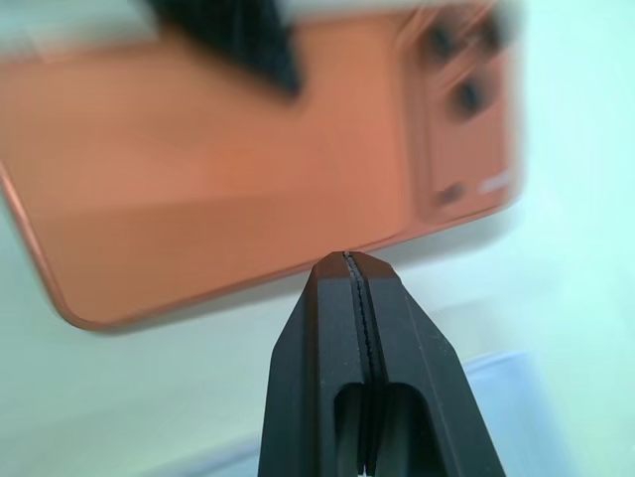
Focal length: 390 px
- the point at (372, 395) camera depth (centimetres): 6.1
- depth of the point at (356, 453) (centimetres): 6.3
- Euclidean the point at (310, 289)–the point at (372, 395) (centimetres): 2.5
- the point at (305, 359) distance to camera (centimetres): 6.4
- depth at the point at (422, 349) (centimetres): 6.4
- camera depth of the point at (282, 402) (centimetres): 6.0
